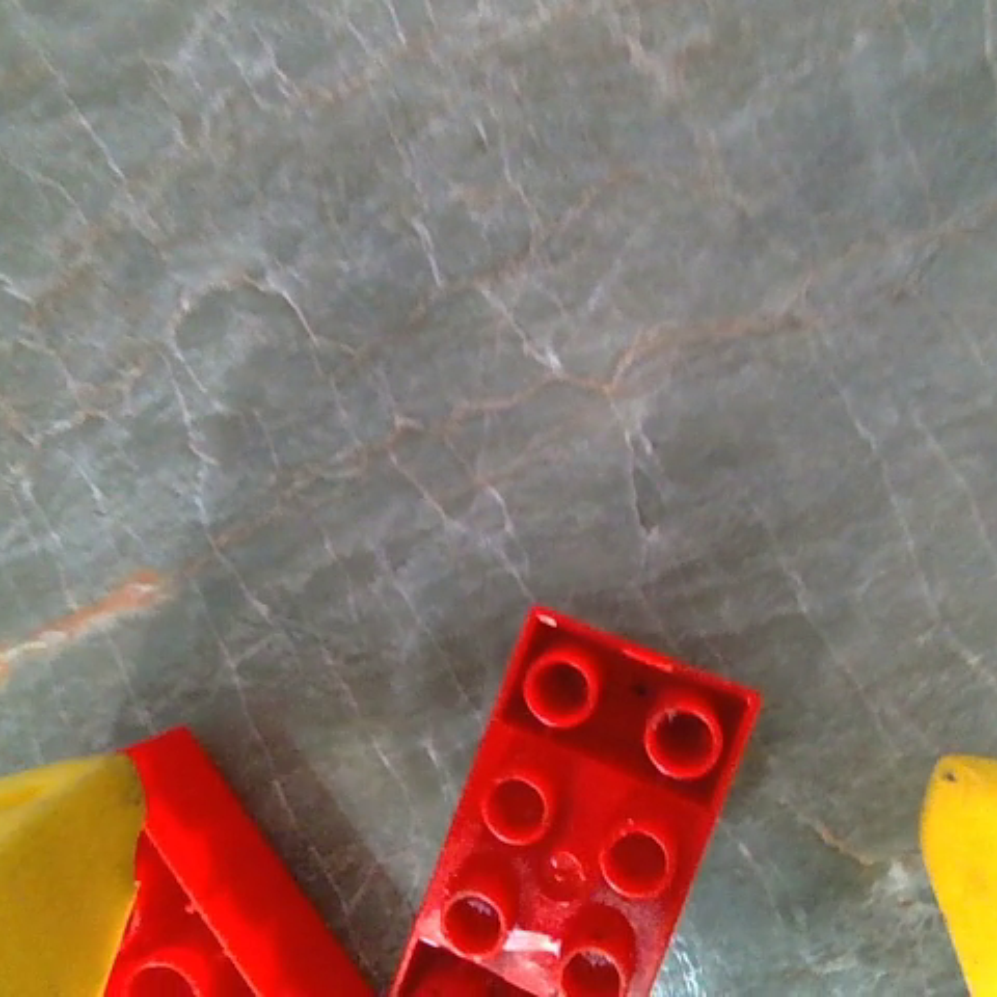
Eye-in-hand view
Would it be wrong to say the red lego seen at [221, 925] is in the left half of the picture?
no
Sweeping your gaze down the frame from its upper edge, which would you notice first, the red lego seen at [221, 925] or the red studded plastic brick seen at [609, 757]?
the red studded plastic brick
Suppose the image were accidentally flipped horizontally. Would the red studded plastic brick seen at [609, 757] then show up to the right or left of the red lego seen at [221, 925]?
left
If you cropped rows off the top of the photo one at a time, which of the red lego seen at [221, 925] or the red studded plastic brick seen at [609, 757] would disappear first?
the red studded plastic brick
